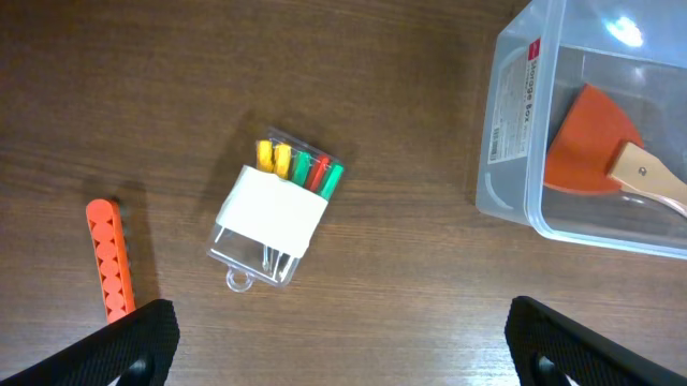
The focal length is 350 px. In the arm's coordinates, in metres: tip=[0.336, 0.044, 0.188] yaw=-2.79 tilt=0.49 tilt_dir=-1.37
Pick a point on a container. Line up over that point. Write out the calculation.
Container: pixel (607, 43)
Going straight down, the gripper lands at: (323, 239)
Gap right in the picture ≈ 0.245 m
Gap up in the picture ≈ 0.173 m
Picture right, in the arm's axes = (cos(yaw), sin(yaw)) = (cos(-2.79), sin(-2.79)) = (-0.939, -0.344)
Picture up, in the arm's axes = (-sin(yaw), cos(yaw)) = (0.344, -0.939)
Move = gap right × picture right + gap up × picture up = 0.245 × (-0.939, -0.344) + 0.173 × (0.344, -0.939) = (-0.171, -0.247) m
Goal = tip + move = (0.336, 0.044) + (-0.171, -0.247) = (0.165, -0.203) m
Length of the move = √((-0.171)² + (-0.247)²) = 0.300 m
Lined up before the move (within 0.02 m)? 0.300 ≥ 0.02, so no
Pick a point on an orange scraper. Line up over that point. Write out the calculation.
Orange scraper: pixel (599, 162)
Going straight down, the gripper lands at: (323, 239)
Gap right in the picture ≈ 0.244 m
Gap up in the picture ≈ 0.069 m
Picture right, in the arm's axes = (cos(yaw), sin(yaw)) = (cos(-2.79), sin(-2.79)) = (-0.939, -0.344)
Picture up, in the arm's axes = (-sin(yaw), cos(yaw)) = (0.344, -0.939)
Move = gap right × picture right + gap up × picture up = 0.244 × (-0.939, -0.344) + 0.069 × (0.344, -0.939) = (-0.205, -0.149) m
Goal = tip + move = (0.336, 0.044) + (-0.205, -0.149) = (0.131, -0.105) m
Length of the move = √((-0.205)² + (-0.149)²) = 0.253 m
Lined up before the move (within 0.02 m)? 0.253 ≥ 0.02, so no
